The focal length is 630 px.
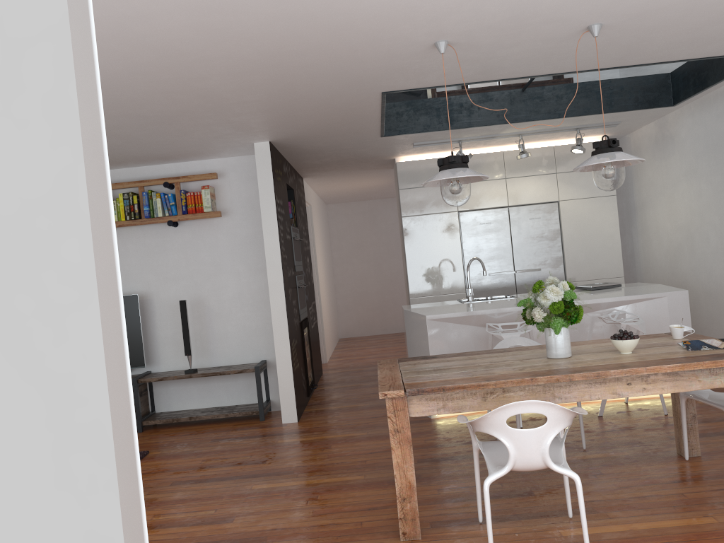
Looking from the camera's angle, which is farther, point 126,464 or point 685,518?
point 685,518

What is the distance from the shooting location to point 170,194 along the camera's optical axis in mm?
5967

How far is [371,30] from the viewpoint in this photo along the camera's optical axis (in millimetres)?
3149

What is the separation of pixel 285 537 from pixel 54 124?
2632 millimetres

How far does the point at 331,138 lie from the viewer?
568 cm

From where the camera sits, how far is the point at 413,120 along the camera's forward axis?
5.80m

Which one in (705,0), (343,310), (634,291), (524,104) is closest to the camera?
(705,0)

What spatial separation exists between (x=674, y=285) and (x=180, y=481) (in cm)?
504

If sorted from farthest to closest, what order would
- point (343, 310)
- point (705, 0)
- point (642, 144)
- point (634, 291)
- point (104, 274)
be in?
1. point (343, 310)
2. point (642, 144)
3. point (634, 291)
4. point (705, 0)
5. point (104, 274)

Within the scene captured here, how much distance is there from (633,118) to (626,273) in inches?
83.4

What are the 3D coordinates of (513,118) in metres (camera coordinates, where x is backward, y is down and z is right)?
(-5.78, -1.41, 1.40)

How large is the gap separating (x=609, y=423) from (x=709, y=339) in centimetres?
151

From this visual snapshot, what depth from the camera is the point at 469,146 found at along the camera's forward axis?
6.88 m

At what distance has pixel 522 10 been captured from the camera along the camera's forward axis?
3085 mm

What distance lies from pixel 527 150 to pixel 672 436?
374cm

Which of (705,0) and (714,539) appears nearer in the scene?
(714,539)

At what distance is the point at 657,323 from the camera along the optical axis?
509 cm

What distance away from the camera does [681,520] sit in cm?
294

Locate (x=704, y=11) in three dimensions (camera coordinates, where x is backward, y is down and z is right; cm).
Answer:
(-335, -139, 183)

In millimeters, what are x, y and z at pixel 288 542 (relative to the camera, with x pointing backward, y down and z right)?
(-3126, 1352, -368)

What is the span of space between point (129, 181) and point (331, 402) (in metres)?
2.95

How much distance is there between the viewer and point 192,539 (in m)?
3.28

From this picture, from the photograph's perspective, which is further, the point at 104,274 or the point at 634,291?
the point at 634,291
